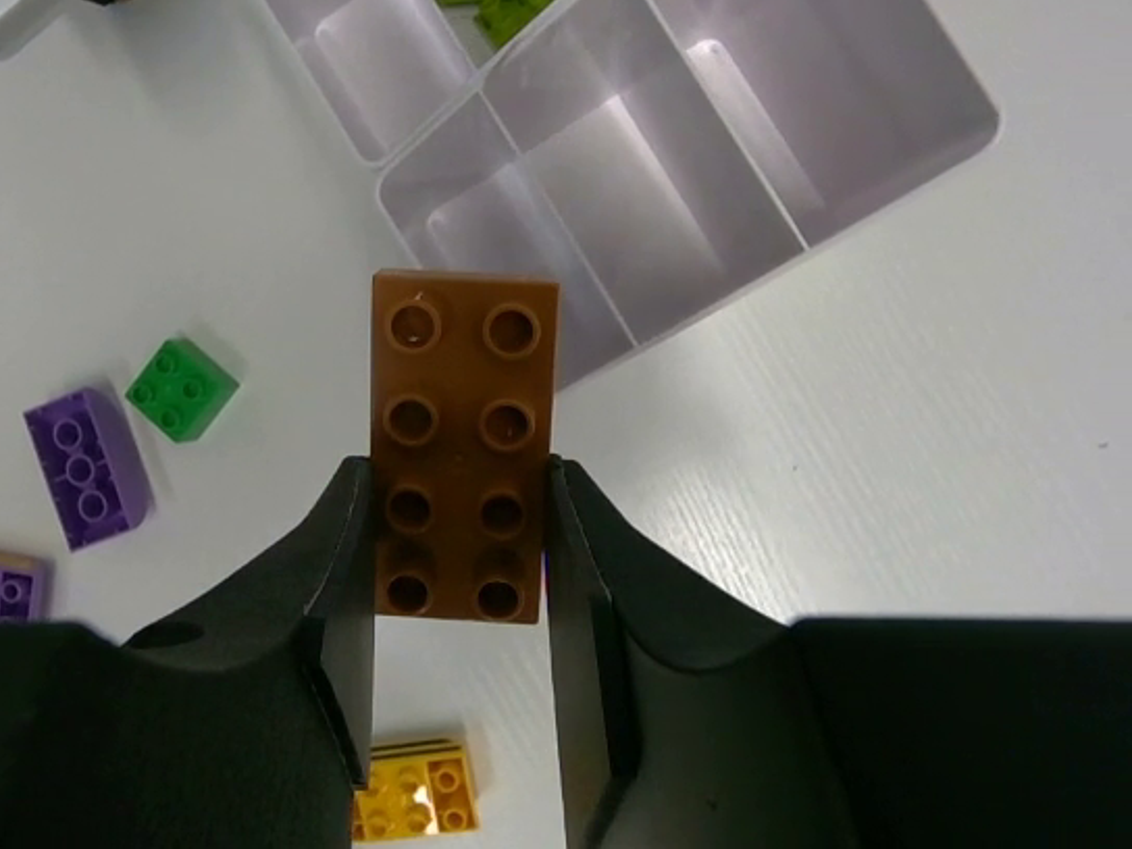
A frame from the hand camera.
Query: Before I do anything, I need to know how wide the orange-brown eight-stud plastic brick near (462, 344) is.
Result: approximately 2.9 centimetres
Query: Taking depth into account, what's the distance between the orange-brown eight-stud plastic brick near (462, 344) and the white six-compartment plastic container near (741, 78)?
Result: approximately 23.9 centimetres
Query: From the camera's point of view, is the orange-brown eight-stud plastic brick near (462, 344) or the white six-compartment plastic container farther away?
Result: the white six-compartment plastic container
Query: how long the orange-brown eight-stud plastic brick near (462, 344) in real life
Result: approximately 5.8 centimetres
